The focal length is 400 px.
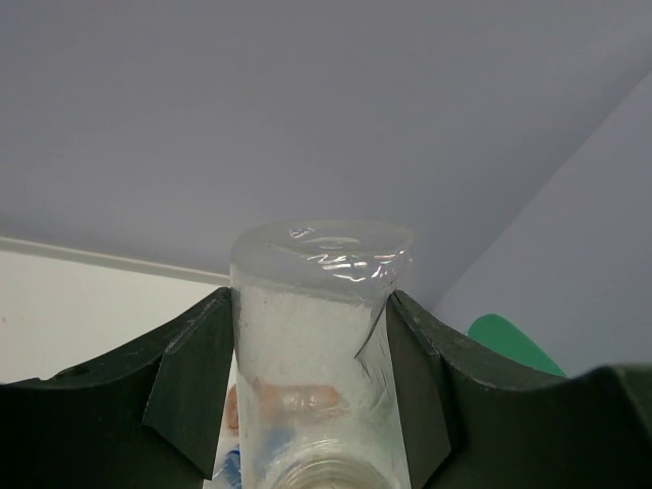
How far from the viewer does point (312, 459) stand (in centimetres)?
16.0

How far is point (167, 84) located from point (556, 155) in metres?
0.837

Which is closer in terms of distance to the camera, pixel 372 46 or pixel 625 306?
pixel 372 46

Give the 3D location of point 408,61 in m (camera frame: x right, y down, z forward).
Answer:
(0.131, -0.312, 0.656)

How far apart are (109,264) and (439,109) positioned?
0.664 meters

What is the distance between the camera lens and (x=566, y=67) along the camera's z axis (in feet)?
2.484

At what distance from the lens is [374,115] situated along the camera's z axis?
708mm

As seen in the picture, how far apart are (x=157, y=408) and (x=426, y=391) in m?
0.055

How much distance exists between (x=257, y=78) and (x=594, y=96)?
0.706 m

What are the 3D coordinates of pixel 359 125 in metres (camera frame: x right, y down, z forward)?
(0.054, -0.223, 0.711)

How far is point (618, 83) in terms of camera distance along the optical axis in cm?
82.5

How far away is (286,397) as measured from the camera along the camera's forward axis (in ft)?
0.546

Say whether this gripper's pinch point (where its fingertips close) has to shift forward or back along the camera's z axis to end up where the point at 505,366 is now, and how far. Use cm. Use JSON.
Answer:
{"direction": "back", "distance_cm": 7.5}

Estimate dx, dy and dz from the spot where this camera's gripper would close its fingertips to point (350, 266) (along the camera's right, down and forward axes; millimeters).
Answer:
(15, -10, 13)

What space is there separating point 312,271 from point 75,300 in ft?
1.985

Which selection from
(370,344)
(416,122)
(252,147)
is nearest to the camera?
(370,344)

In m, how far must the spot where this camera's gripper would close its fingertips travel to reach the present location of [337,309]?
0.017

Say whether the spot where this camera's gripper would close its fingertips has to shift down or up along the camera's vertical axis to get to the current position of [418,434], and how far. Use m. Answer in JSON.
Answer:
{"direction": "down", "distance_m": 0.028}

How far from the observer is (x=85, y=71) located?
531mm

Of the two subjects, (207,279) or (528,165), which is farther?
(528,165)

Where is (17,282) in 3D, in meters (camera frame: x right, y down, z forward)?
(-0.468, 0.048, 0.592)

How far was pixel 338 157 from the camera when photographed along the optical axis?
0.743m

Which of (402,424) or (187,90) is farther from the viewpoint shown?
(187,90)

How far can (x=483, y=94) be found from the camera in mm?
744

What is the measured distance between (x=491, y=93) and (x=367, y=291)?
0.727 metres

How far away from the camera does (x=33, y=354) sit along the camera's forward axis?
0.529 m

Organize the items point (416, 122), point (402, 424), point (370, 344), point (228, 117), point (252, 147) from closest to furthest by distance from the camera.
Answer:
point (402, 424), point (370, 344), point (228, 117), point (252, 147), point (416, 122)
